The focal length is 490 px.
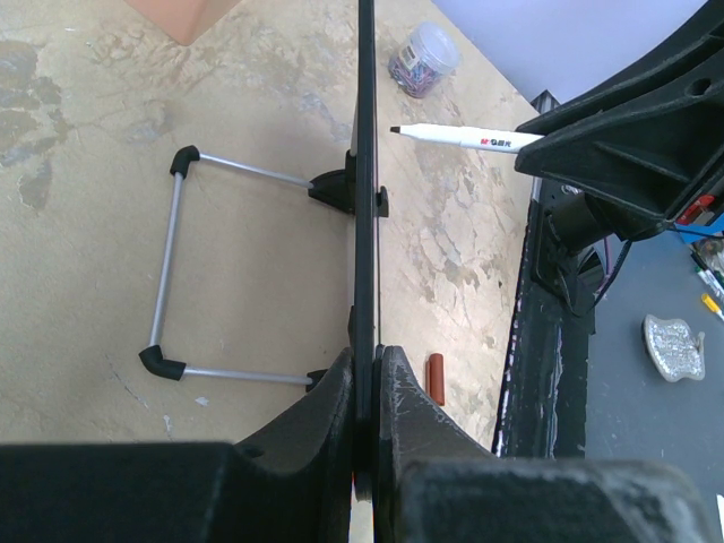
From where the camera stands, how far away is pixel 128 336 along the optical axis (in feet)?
0.92

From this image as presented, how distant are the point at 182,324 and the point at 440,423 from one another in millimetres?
246

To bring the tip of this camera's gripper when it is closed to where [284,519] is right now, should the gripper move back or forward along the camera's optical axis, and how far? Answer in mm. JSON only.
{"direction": "back", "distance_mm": 97}

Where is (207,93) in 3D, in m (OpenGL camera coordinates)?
(-0.117, 0.136, -0.381)

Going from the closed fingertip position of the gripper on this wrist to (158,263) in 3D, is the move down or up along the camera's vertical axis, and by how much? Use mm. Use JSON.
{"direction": "up", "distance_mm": 32}

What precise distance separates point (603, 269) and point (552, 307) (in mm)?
151

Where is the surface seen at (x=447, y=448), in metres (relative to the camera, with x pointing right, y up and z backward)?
(0.006, -0.012, -0.034)

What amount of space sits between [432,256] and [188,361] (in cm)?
24.3

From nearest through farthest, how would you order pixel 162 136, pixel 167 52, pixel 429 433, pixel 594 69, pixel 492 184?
pixel 429 433, pixel 162 136, pixel 167 52, pixel 492 184, pixel 594 69

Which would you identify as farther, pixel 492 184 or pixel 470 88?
pixel 470 88

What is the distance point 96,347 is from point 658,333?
654 mm

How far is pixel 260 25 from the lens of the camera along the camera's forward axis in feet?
1.46

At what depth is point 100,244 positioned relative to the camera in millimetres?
293

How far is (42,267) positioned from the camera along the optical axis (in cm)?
27.1

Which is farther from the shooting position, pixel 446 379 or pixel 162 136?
pixel 446 379

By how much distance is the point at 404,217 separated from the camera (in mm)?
454

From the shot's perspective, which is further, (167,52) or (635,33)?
(635,33)

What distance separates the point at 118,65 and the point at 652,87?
33.4 cm

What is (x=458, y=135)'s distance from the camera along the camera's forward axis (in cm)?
22.9

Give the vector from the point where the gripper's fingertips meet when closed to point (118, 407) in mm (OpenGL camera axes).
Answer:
(-132, -45, -116)

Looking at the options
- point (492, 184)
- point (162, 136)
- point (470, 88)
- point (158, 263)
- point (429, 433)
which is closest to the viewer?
point (429, 433)

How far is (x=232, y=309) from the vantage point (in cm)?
32.3

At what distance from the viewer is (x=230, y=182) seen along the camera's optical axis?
1.182 ft

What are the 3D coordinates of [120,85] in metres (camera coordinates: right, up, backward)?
(-0.162, 0.126, -0.342)

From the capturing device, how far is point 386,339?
1.258 feet

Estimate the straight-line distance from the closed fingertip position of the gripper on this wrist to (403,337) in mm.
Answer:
250

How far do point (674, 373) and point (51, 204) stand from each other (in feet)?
2.28
